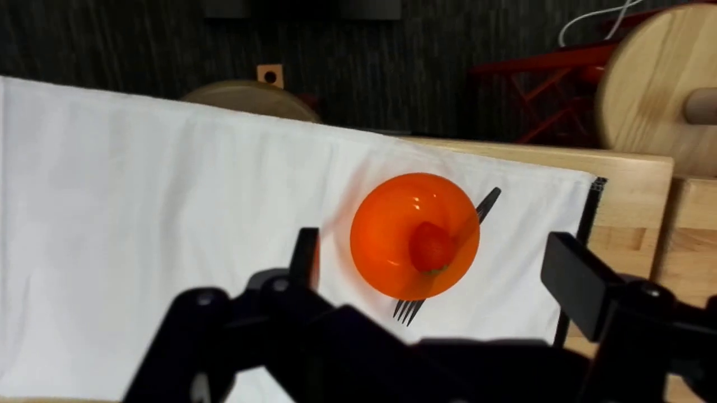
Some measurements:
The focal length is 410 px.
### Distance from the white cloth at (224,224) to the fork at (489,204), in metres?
0.263

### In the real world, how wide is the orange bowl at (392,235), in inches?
4.9

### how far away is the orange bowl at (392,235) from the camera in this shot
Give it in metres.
0.397

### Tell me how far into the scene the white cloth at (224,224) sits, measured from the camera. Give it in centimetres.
39.4

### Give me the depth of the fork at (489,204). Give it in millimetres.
417

